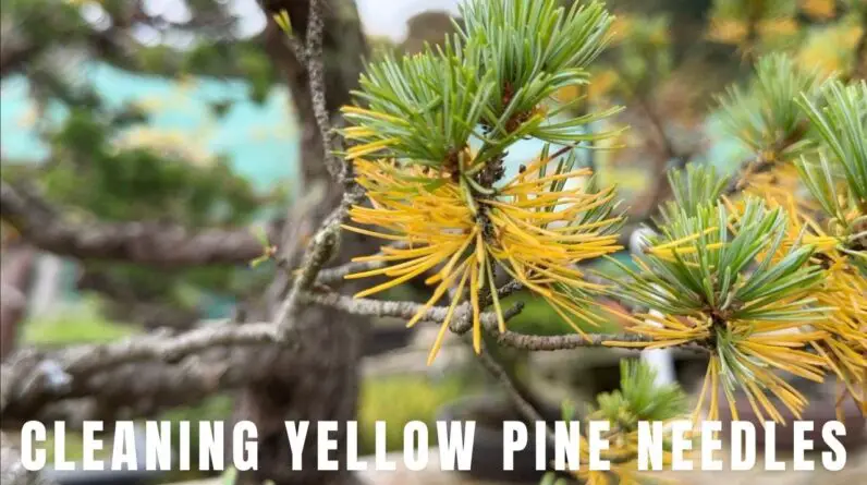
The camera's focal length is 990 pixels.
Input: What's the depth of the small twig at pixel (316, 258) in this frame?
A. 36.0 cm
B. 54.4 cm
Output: A
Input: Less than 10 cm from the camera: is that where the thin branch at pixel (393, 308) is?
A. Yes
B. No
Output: B
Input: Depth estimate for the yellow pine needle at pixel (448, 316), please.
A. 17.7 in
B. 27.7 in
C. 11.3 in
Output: C
